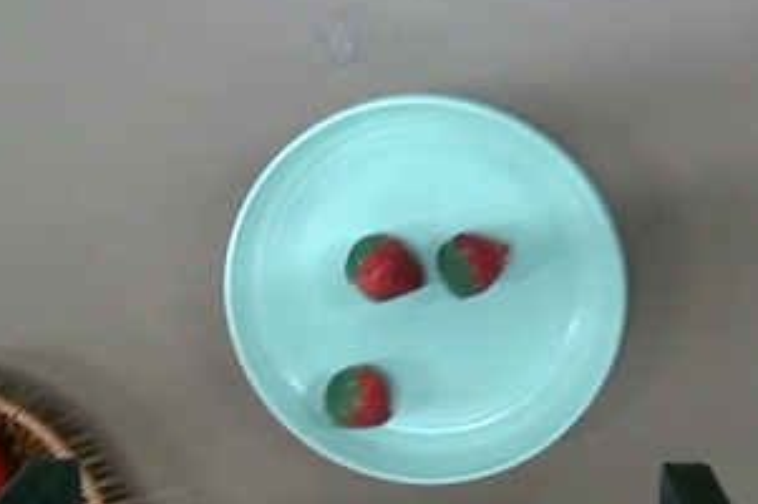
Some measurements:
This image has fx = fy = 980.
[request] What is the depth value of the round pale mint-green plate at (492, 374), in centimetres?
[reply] 49.8 cm
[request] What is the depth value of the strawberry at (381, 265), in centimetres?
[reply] 47.1 cm
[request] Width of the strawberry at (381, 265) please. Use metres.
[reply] 0.031 m
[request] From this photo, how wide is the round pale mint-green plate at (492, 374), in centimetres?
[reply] 19.8 cm
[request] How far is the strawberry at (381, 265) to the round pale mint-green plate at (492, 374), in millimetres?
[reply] 85 mm
